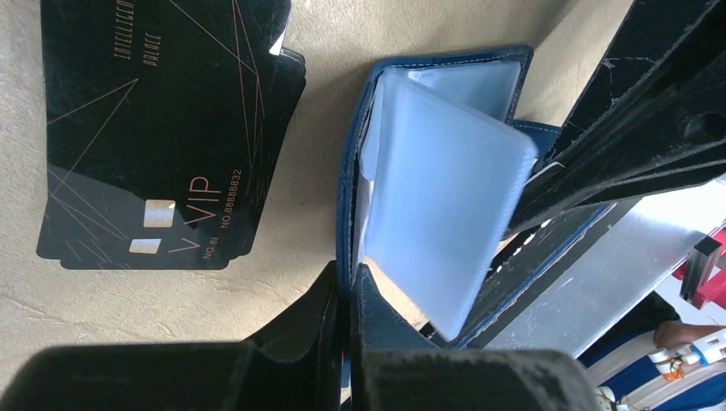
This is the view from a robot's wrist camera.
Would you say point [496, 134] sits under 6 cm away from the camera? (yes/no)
No
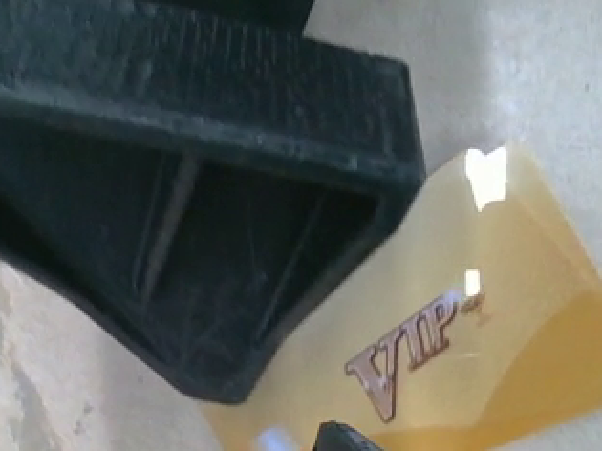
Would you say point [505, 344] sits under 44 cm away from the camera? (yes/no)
Yes
